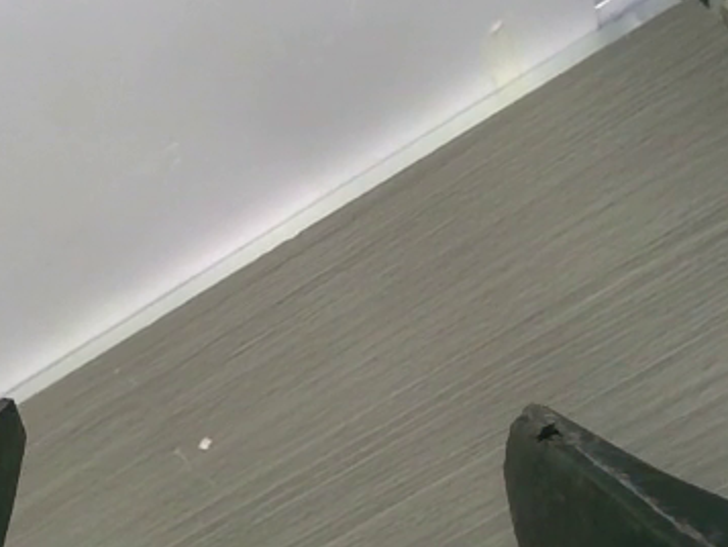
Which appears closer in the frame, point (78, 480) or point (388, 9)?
point (388, 9)

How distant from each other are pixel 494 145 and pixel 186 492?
28.7cm

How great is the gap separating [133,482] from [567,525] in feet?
1.53

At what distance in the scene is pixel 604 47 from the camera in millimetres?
571

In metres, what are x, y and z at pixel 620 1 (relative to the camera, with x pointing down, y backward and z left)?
(-0.171, -0.582, -0.160)

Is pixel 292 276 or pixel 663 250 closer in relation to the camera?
pixel 663 250

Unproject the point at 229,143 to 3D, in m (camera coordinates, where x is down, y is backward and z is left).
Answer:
(-0.080, -0.547, 0.085)

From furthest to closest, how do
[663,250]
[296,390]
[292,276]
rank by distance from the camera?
[292,276] > [296,390] > [663,250]

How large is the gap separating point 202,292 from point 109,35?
19.5cm

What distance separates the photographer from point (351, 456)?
0.50 m

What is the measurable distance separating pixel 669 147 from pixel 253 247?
0.863ft

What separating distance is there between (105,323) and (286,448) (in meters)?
0.18

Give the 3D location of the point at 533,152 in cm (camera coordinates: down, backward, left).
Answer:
(-7.3, -55.3, -10.1)

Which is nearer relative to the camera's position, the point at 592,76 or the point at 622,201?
the point at 622,201

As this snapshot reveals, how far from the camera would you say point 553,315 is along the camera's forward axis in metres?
0.50

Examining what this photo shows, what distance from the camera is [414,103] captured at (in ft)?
1.91

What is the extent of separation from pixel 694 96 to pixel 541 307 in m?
0.15

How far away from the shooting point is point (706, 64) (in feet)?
1.77

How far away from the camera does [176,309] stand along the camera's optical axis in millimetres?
597

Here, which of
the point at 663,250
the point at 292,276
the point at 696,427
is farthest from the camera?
the point at 292,276

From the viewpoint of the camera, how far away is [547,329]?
1.619ft

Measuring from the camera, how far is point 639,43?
1.849 ft

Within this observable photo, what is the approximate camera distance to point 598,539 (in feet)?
0.36
